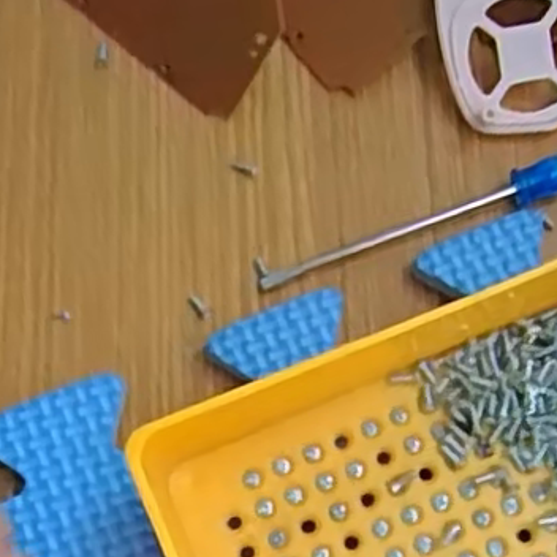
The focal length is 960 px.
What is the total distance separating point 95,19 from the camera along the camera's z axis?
0.277 meters

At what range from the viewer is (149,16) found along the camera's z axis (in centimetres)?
26.8

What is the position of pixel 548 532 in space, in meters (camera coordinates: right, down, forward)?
(0.059, 0.055, 0.200)

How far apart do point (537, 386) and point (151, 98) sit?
0.128 m

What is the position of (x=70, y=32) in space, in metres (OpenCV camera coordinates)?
(-0.054, -0.065, 0.274)

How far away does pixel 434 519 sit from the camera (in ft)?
0.663

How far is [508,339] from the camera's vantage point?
0.213 m

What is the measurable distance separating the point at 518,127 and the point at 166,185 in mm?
94

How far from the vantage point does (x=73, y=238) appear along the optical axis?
0.254 meters

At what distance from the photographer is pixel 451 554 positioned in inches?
7.83

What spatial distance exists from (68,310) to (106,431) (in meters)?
0.036

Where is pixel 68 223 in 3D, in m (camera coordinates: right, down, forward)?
(-0.052, -0.013, 0.256)

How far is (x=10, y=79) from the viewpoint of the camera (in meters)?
0.271

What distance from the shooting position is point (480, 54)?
26.2cm

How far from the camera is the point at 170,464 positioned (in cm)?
20.7
